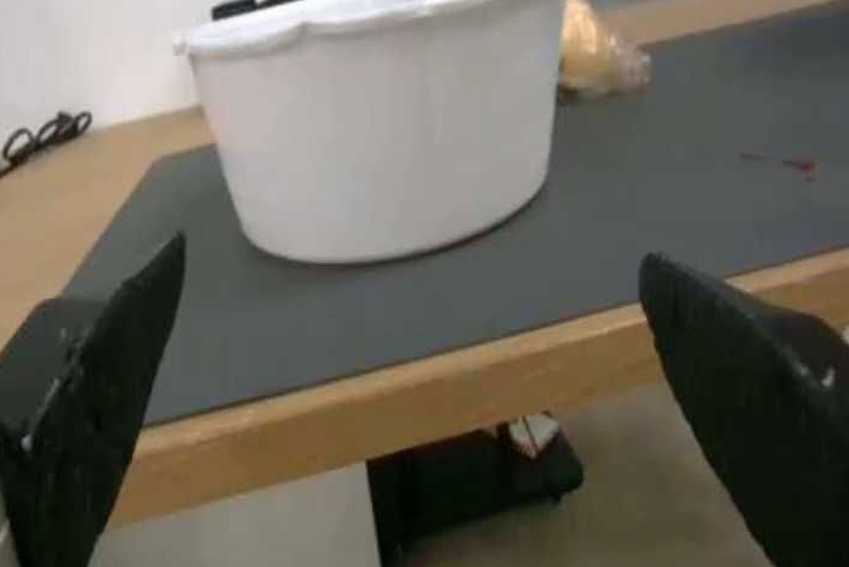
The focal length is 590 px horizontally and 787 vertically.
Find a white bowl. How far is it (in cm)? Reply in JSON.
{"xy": [383, 113], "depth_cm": 26.5}
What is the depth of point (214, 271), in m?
0.34
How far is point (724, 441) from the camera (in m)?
0.10
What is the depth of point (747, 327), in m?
0.09
